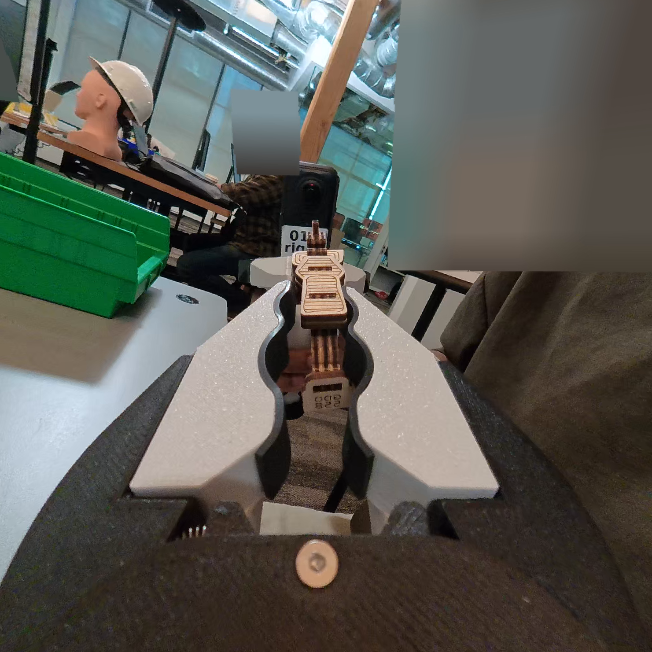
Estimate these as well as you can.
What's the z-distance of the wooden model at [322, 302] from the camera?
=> 120mm
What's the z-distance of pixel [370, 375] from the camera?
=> 91mm
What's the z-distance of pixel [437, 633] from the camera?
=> 44mm
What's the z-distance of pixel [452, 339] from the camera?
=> 387mm
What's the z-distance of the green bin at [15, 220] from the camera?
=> 329mm
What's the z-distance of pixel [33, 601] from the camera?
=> 50mm
